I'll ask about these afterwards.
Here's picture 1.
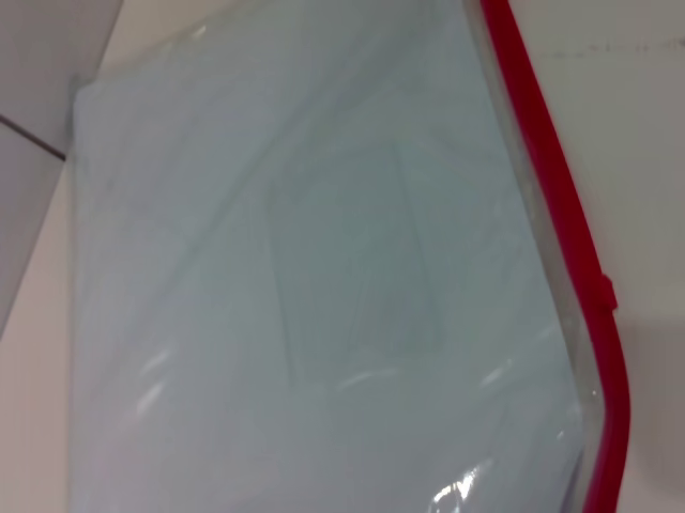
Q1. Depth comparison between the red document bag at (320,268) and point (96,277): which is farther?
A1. point (96,277)

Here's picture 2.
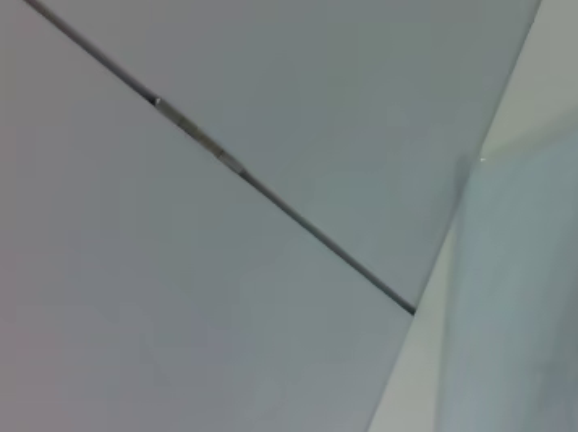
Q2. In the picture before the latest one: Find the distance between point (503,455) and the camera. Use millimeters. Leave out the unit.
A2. 213

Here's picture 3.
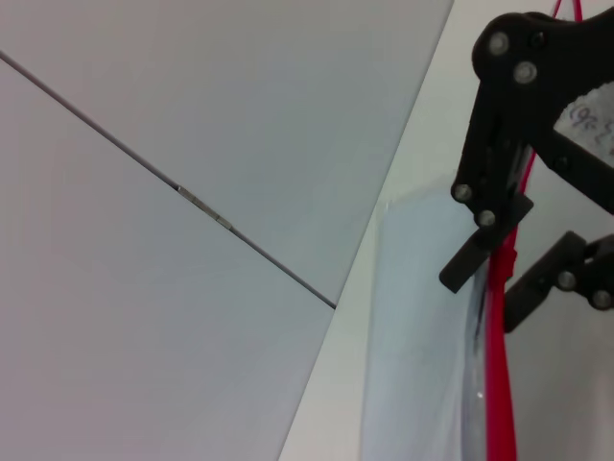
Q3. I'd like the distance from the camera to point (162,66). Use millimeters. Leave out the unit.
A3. 345

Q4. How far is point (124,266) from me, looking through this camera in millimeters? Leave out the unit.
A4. 335

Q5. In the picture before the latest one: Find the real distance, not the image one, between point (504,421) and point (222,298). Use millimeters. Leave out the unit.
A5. 118

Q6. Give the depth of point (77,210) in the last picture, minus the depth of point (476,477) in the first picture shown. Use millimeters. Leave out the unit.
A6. 102

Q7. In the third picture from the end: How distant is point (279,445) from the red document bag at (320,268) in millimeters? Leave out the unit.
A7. 71

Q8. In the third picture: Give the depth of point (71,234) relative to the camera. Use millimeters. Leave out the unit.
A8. 315

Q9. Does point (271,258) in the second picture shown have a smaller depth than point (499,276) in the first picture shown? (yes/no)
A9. no

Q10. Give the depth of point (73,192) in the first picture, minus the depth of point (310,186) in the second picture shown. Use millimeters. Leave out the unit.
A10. -57

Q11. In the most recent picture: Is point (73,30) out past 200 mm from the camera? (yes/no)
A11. yes

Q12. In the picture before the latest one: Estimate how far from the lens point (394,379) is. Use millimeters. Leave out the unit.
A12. 430

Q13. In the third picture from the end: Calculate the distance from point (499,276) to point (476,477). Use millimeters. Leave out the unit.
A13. 69

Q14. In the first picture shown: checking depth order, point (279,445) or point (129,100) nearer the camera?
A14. point (279,445)

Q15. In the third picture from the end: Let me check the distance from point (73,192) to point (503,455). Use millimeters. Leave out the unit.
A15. 257

